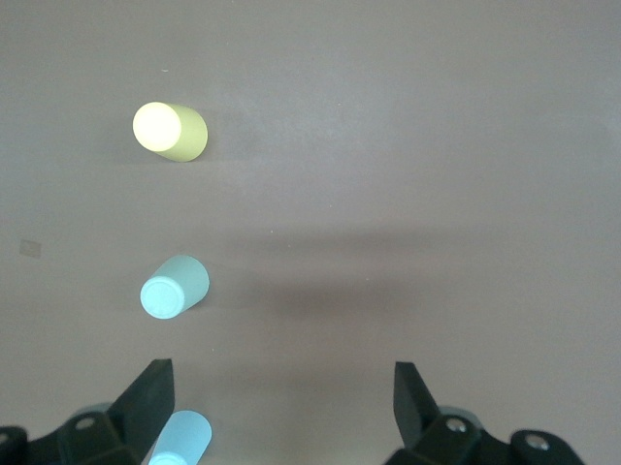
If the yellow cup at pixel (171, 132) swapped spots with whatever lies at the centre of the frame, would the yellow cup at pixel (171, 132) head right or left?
right
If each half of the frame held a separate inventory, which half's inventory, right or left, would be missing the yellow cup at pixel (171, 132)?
right
